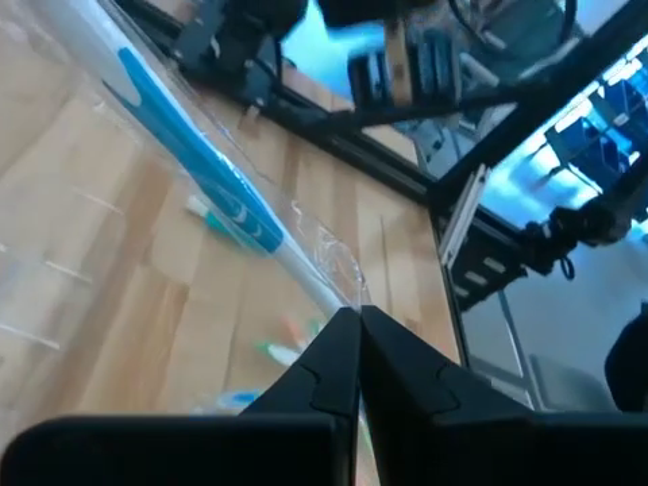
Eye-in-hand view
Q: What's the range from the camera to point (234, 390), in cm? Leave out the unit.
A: 32.4
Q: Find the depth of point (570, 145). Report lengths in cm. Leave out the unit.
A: 387.2
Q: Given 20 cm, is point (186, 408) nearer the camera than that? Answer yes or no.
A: no
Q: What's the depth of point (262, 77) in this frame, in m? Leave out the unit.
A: 0.571
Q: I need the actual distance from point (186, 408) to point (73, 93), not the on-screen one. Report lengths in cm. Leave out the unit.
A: 31.3
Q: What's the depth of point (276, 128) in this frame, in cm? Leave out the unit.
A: 57.2
